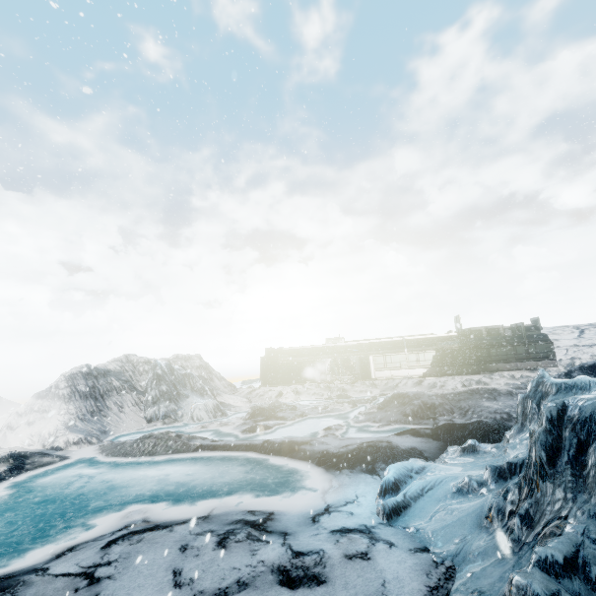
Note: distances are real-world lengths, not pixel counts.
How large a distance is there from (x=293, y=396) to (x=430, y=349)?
647 inches

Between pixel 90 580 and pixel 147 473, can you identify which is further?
pixel 147 473

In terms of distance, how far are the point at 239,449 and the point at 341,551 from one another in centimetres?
1031

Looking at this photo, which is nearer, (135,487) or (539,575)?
(539,575)

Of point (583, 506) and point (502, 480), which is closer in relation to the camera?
point (583, 506)

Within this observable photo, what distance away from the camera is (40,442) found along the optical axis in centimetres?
1953

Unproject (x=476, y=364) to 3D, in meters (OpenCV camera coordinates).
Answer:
(19.14, 7.34, 33.32)

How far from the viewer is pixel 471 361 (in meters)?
33.5

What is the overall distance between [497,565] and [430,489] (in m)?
3.34

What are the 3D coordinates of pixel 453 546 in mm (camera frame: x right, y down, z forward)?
(3121, 5000, 6142)

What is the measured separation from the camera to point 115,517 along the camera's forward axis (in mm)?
9890

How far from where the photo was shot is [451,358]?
112 ft

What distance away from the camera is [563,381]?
849 cm

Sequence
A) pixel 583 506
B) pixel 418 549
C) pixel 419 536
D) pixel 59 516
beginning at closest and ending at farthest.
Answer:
pixel 583 506
pixel 418 549
pixel 419 536
pixel 59 516

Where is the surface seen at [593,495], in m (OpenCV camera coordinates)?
(4.25, 2.85, 4.39)

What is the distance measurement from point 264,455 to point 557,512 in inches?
478

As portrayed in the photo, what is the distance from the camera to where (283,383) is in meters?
39.2

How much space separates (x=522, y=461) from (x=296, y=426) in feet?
53.3

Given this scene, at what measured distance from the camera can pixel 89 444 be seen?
766 inches

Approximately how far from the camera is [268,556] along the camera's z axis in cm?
657

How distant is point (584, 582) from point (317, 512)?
6383 millimetres

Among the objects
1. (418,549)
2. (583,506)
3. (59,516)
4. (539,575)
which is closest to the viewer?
(539,575)

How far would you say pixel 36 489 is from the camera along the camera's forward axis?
44.0 feet
